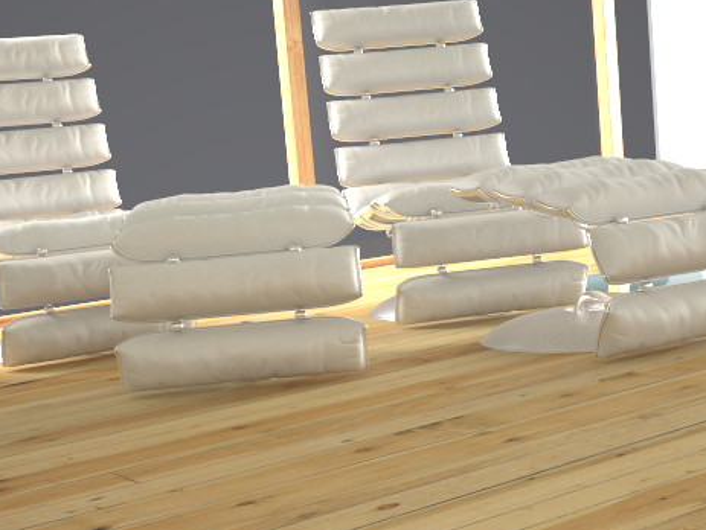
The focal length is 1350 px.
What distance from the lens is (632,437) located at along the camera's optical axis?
2267 millimetres

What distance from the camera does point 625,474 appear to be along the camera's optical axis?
2.04 meters

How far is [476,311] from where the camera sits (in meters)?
3.80

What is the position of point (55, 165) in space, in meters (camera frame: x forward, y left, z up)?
(4.30, 0.95, 0.32)

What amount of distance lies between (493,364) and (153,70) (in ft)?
8.09

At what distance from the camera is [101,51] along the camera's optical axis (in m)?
4.96

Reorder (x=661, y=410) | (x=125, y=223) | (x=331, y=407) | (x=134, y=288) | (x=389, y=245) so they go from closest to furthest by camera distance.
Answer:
1. (x=661, y=410)
2. (x=331, y=407)
3. (x=134, y=288)
4. (x=125, y=223)
5. (x=389, y=245)

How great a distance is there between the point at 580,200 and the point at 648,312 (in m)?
0.29

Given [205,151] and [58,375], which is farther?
[205,151]

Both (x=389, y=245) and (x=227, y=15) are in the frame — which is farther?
(x=389, y=245)

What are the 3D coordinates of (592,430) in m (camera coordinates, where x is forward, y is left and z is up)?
(2.35, -0.41, -0.29)

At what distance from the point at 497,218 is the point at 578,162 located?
36 centimetres

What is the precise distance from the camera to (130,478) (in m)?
2.27

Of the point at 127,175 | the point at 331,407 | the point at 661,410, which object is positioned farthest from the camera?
the point at 127,175

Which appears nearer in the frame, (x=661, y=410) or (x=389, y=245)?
(x=661, y=410)

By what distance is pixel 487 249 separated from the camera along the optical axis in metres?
3.75

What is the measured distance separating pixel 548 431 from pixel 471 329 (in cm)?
131

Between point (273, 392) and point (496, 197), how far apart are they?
2.38 feet

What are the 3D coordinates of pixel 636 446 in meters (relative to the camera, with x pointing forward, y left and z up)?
(2.20, -0.46, -0.30)

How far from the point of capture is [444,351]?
11.0 feet

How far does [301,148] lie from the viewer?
18.0ft

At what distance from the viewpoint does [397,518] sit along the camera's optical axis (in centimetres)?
190

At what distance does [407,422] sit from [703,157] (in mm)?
4944
